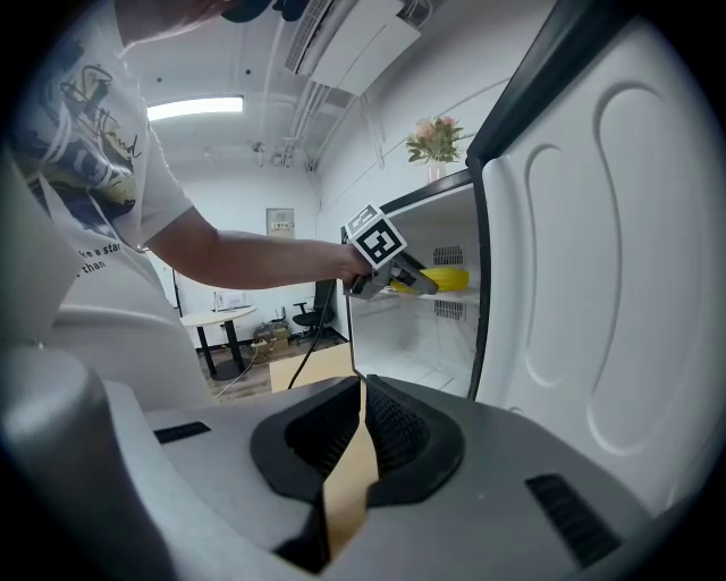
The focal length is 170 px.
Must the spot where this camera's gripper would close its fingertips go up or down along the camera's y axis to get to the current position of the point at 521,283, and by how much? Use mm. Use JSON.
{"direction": "up", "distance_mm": 58}

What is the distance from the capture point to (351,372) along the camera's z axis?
1.901 feet

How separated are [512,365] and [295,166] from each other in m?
3.58

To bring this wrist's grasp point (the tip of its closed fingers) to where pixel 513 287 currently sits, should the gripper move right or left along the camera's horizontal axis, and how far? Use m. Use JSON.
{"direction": "right", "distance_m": 0.115}

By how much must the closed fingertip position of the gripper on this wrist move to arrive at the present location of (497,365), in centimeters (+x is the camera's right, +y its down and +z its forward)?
(11.8, 1.1, 0.9)

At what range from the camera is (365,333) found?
52.7 cm

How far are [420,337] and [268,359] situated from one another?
7.512 ft

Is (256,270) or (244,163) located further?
(244,163)

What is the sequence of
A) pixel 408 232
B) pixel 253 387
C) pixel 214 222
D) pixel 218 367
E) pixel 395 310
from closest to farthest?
pixel 408 232, pixel 395 310, pixel 253 387, pixel 218 367, pixel 214 222

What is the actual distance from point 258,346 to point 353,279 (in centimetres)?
253.3

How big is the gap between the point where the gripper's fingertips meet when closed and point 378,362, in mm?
475

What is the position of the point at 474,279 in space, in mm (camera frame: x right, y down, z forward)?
(272, -26, 379)

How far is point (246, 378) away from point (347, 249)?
2.18 meters

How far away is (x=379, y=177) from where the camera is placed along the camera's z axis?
1434 mm

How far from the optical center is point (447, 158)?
0.36m

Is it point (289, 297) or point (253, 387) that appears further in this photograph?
point (289, 297)

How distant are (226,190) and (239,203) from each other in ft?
1.11

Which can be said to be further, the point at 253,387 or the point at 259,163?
the point at 259,163

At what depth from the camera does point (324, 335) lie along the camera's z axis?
279.6 cm

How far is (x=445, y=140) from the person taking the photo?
32.3 cm

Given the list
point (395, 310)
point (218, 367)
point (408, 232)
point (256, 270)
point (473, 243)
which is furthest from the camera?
point (218, 367)

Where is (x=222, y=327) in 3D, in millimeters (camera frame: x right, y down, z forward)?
(-2309, 610, 2303)

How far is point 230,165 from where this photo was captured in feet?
6.54

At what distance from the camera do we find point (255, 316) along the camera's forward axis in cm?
251.9

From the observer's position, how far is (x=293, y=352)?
89.95 inches

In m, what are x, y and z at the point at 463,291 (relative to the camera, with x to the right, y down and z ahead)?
(0.204, 0.002, 0.325)

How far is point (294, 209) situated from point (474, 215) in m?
3.03
